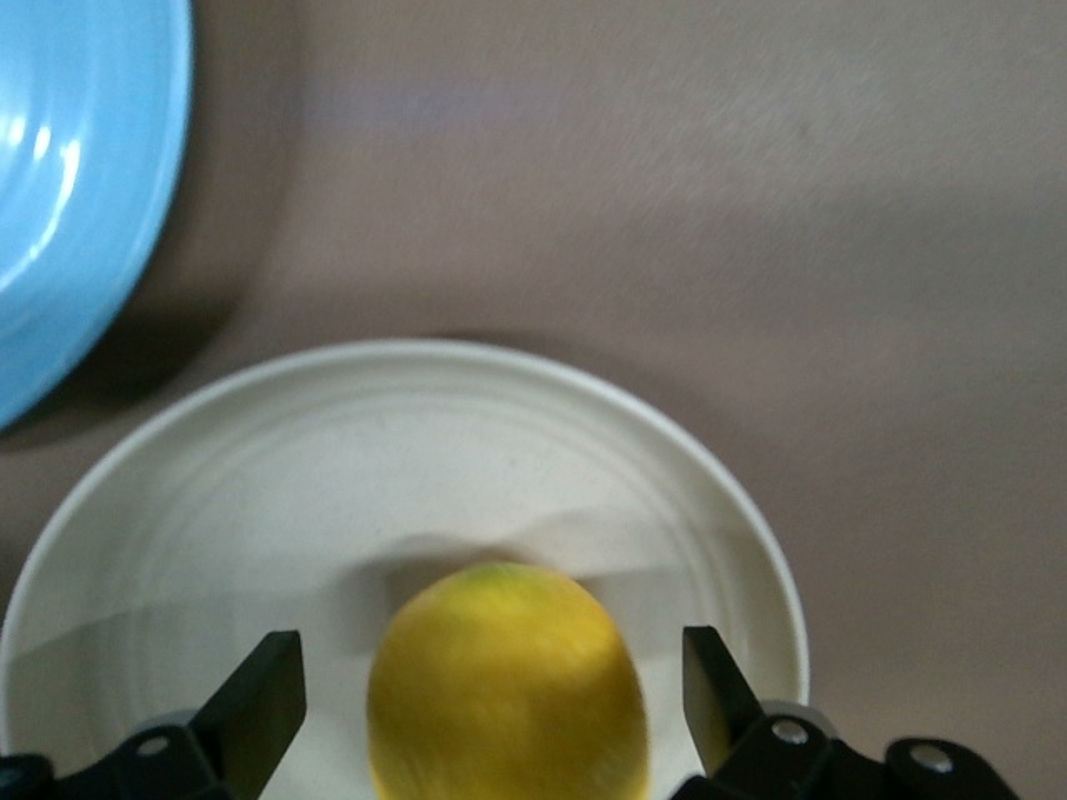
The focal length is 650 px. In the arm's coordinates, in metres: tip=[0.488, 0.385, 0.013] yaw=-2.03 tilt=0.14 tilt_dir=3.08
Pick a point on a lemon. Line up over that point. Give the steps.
Lemon: pixel (505, 690)
Spot straight below the gripper: (494, 637)
Offset right in the picture ~ 0.002 m
Offset up in the picture ~ 0.011 m (as if seen from straight overhead; perspective puts the point's pixel below the landing spot)
Picture right, in the arm's axes = (cos(yaw), sin(yaw)) = (cos(-2.03), sin(-2.03)) = (-0.443, -0.896)
Picture up, in the arm's axes = (-sin(yaw), cos(yaw)) = (0.896, -0.443)
Move = offset right * picture right + offset up * picture up = 0.002 * (-0.443, -0.896) + 0.011 * (0.896, -0.443) = (0.009, -0.007) m
New position = tip + move = (0.488, 0.385) + (0.009, -0.007) = (0.497, 0.378) m
Length of the move = sqrt(0.009**2 + (-0.007)**2) = 0.011 m
Lined up already (within 0.02 m)? 0.011 < 0.02, so yes
